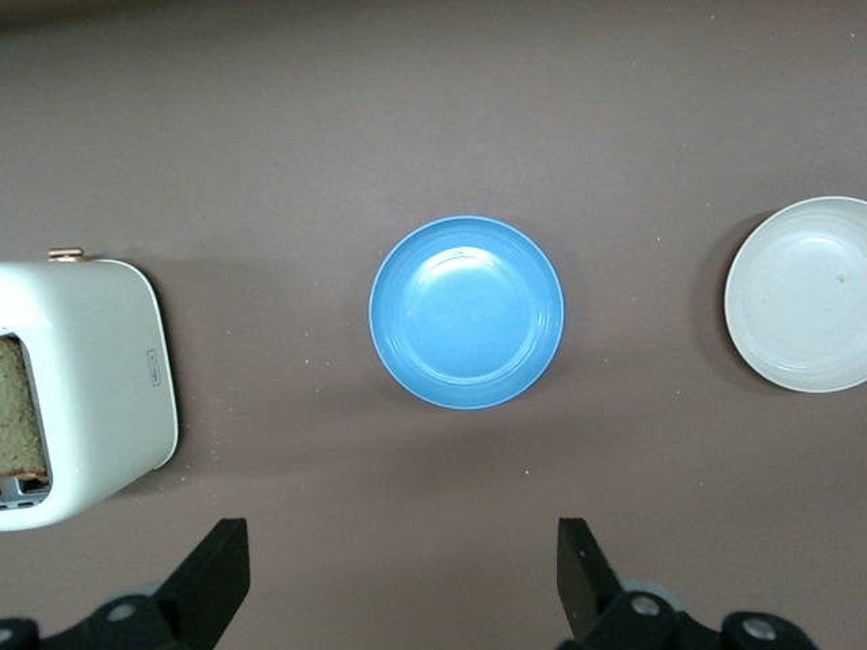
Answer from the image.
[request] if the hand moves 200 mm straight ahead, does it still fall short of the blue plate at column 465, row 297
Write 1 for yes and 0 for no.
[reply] 1
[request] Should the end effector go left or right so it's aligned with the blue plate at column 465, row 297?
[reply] Right.
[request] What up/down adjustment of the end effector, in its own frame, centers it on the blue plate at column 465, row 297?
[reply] 63 mm up.
